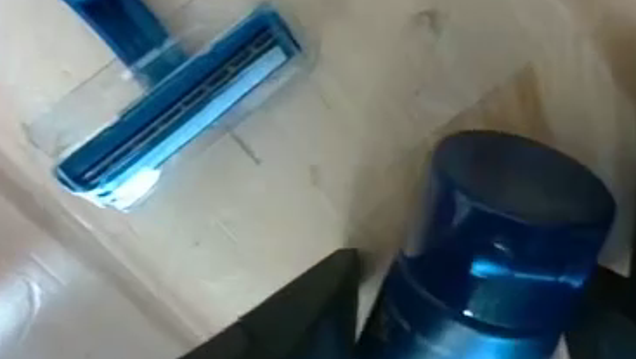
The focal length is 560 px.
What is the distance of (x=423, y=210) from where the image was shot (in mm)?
80

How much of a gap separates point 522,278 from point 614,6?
45 millimetres

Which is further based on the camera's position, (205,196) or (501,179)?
(205,196)

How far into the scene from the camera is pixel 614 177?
0.293ft

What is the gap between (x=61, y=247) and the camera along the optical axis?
0.376ft

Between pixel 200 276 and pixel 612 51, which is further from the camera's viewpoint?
pixel 200 276

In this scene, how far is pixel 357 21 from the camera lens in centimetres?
8.9

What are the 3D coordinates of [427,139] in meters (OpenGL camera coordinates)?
(0.019, 0.007, -0.093)

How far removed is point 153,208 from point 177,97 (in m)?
0.032

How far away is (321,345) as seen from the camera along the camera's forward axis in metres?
0.077

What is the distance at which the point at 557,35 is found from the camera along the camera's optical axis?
0.083 m

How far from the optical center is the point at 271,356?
0.067 m

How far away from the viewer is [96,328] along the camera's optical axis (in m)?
0.120

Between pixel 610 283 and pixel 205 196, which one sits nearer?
pixel 610 283

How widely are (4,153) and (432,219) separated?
0.079 m

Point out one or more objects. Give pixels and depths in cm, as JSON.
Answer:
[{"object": "dark blue capped bottle", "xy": [517, 233], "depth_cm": 7.0}, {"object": "blue razor", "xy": [162, 120], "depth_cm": 8.4}]

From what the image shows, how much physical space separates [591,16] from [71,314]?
11.1cm

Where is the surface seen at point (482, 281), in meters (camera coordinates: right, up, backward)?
(0.022, -0.014, -0.073)
